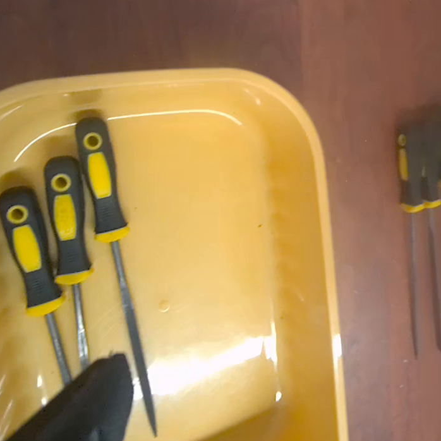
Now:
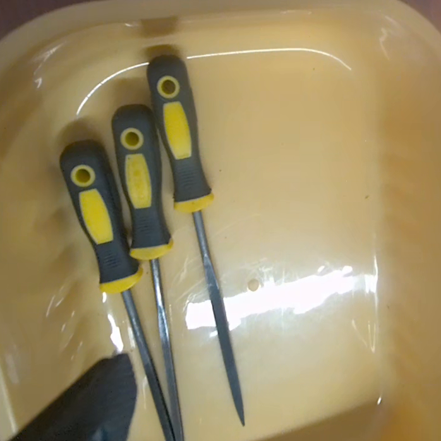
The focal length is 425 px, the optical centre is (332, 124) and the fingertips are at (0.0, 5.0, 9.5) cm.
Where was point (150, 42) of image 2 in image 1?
[78, 107]
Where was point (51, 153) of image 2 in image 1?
out of view
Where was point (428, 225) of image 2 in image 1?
[301, 239]
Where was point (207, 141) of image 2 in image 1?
[124, 184]
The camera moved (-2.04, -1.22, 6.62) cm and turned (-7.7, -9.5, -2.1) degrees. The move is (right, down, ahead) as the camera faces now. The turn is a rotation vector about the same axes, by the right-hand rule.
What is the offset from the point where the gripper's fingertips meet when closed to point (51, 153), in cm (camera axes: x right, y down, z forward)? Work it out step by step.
Same point in image 1: out of view, so can't triangulate
Depth by eye ≈ 17.0 cm
Right of the camera = (x − centre x) × depth / focal length = (51 − 332) × 17.0 / 425 = -11.2 cm
Down from the camera = (y − centre y) × depth / focal length = (153 − 124) × 17.0 / 425 = 1.2 cm
From the fingertips = (right, down, depth) − fingertips = (-11.2, 1.2, 17.0) − (0.0, 5.0, 9.5) = (-11.2, -3.8, 7.5) cm
Is that point where the fingertips would close? no
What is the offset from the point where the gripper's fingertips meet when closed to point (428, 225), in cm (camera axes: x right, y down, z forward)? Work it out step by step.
Same point in image 1: (301, 239)
Lens distortion: small
Without the rotation = (301, 239) rotated by (7.7, 9.5, 2.1) degrees = (369, 180)
Parallax in x = 369 − 428 = -59 px
Pixels from centre = 369 − 332 = 37 px
Depth = (focal length × move right − pixels from centre × move ahead) / parallax = (425 × (-2.04) − 37 × 6.62) / (-59) = (-867 − 244.94) / (-59) = -1111.94 / (-59) = 18.8 cm
Right of the camera ≈ 4.2 cm
Down from the camera ≈ 4.2 cm
From the fingertips = (right, down, depth) − fingertips = (4.2, 4.2, 18.8) − (0.0, 5.0, 9.5) = (4.2, -0.8, 9.3) cm
Is that point where the fingertips would close? no
